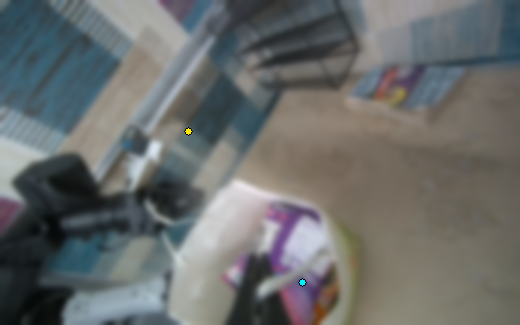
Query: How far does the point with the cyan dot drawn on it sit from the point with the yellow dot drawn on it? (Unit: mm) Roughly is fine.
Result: Around 636 mm.
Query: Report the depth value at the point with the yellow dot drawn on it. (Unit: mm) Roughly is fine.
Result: Around 715 mm.
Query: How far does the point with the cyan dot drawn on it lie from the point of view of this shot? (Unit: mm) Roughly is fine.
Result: Around 222 mm.
